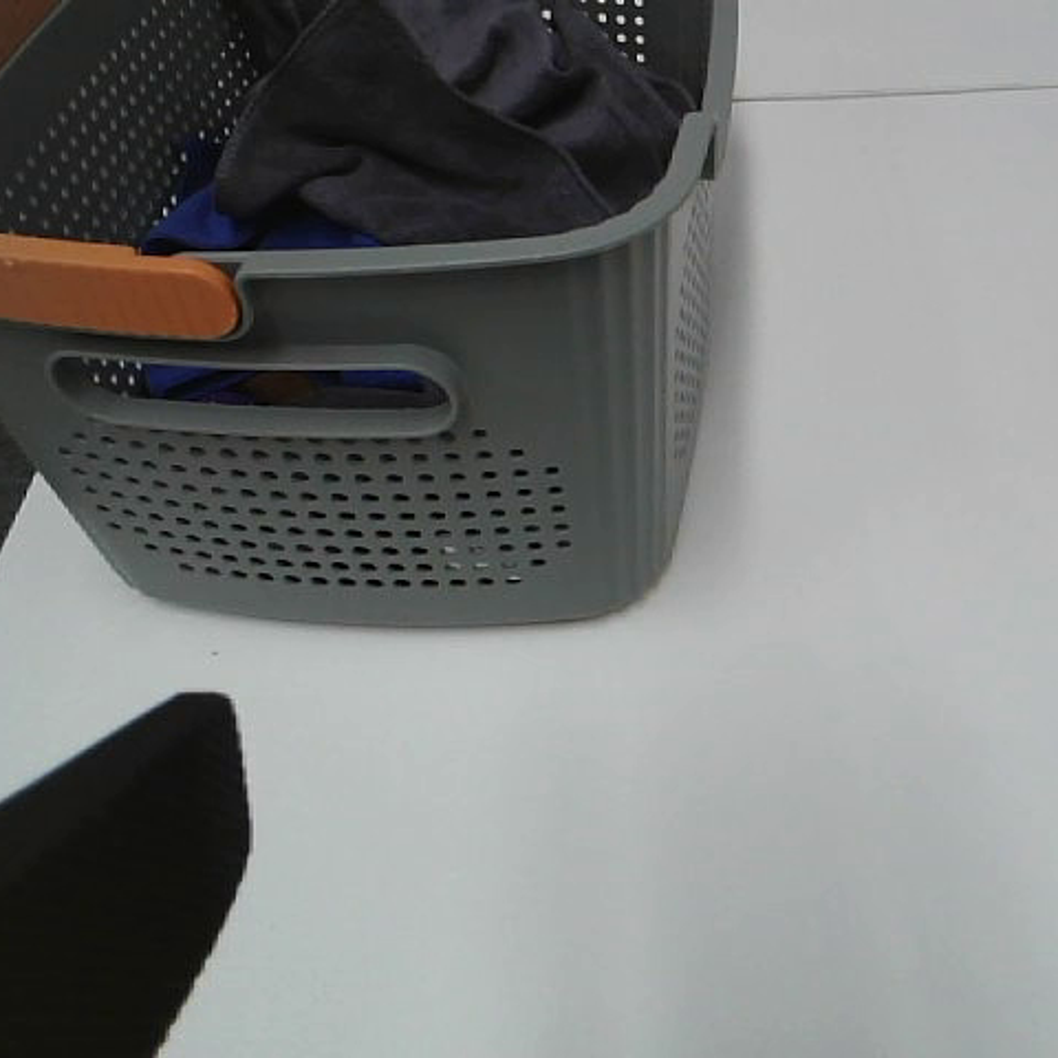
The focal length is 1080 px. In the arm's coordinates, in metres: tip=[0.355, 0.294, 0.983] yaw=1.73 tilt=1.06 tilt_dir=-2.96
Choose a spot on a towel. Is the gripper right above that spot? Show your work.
Towel: at (448, 111)
Where the gripper would land: below the picture
Offset right in the picture ~ -0.098 m
Offset up in the picture ~ 0.368 m
Picture right, in the arm's axes = (cos(yaw), sin(yaw)) = (cos(1.73), sin(1.73)) = (-0.159, 0.987)
Picture up, in the arm's axes = (-sin(yaw), cos(yaw)) = (-0.987, -0.159)
Move = offset right * picture right + offset up * picture up = -0.098 * (-0.159, 0.987) + 0.368 * (-0.987, -0.159) = (-0.348, -0.155) m
New position = tip + move = (0.355, 0.294) + (-0.348, -0.155) = (0.007, 0.139) m
Distance to move = sqrt((-0.348)**2 + (-0.155)**2) = 0.381 m
Lined up (within 0.02 m)? 0.381 >= 0.02, so no
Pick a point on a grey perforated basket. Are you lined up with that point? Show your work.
Grey perforated basket: at (415, 483)
Where the gripper would land: below the picture
Offset right in the picture ~ -0.087 m
Offset up in the picture ~ 0.176 m
Picture right, in the arm's axes = (cos(yaw), sin(yaw)) = (cos(1.73), sin(1.73)) = (-0.159, 0.987)
Picture up, in the arm's axes = (-sin(yaw), cos(yaw)) = (-0.987, -0.159)
Move = offset right * picture right + offset up * picture up = -0.087 * (-0.159, 0.987) + 0.176 * (-0.987, -0.159) = (-0.160, -0.114) m
New position = tip + move = (0.355, 0.294) + (-0.160, -0.114) = (0.195, 0.180) m
Distance to move = sqrt((-0.160)**2 + (-0.114)**2) = 0.196 m
Lined up (within 0.02 m)? 0.196 >= 0.02, so no
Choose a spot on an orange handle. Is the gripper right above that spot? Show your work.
Orange handle: at (109, 289)
Where the gripper would land: below the picture
Offset right in the picture ~ -0.150 m
Offset up in the picture ~ 0.171 m
Picture right, in the arm's axes = (cos(yaw), sin(yaw)) = (cos(1.73), sin(1.73)) = (-0.159, 0.987)
Picture up, in the arm's axes = (-sin(yaw), cos(yaw)) = (-0.987, -0.159)
Move = offset right * picture right + offset up * picture up = -0.150 * (-0.159, 0.987) + 0.171 * (-0.987, -0.159) = (-0.145, -0.175) m
New position = tip + move = (0.355, 0.294) + (-0.145, -0.175) = (0.210, 0.119) m
Distance to move = sqrt((-0.145)**2 + (-0.175)**2) = 0.227 m
Lined up (within 0.02 m)? 0.227 >= 0.02, so no
